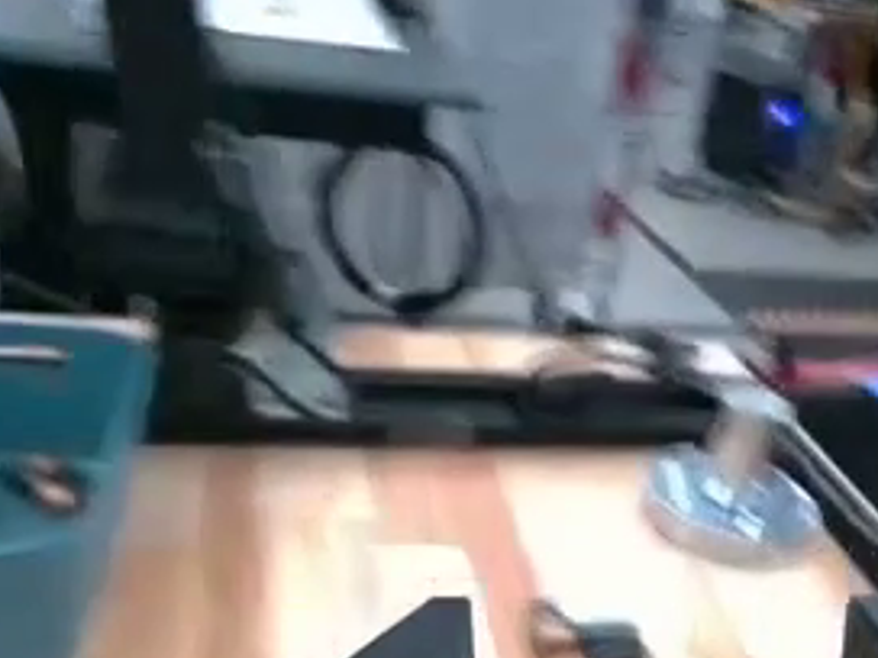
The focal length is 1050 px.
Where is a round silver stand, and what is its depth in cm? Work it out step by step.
Position in the image: (727, 508)
Opposite edges: (645, 506), (776, 470)
Apparent size = sqrt((776 - 645)^2 + (506 - 470)^2) = 136 px
Physical size ≈ 7.9 cm
Distance from the camera = focal length * physical size / apparent size = 1050 * 7.9 / 136 = 61.0 cm
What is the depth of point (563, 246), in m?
2.423
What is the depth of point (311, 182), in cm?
149.1
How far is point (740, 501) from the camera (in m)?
0.603
